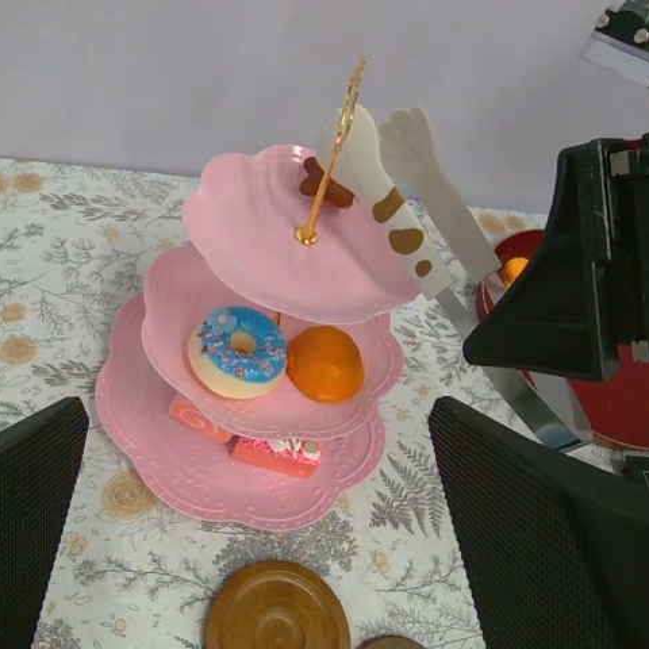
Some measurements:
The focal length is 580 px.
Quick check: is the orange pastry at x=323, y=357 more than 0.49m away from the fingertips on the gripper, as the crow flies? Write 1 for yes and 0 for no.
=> 0
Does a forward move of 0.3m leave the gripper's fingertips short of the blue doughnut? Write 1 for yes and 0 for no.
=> 0
